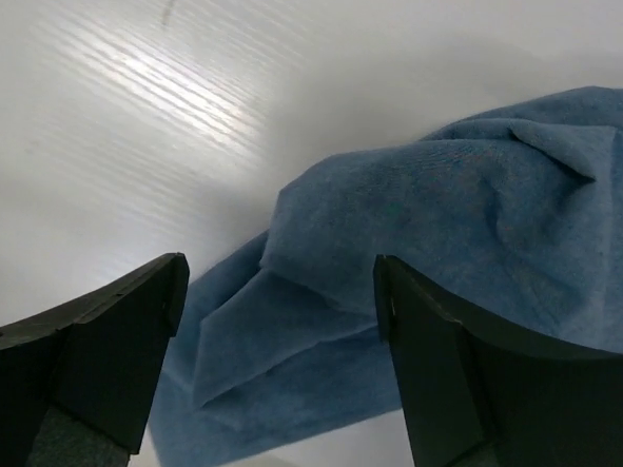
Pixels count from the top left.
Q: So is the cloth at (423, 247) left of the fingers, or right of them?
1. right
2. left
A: 1
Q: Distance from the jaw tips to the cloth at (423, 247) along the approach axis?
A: 0.4 in
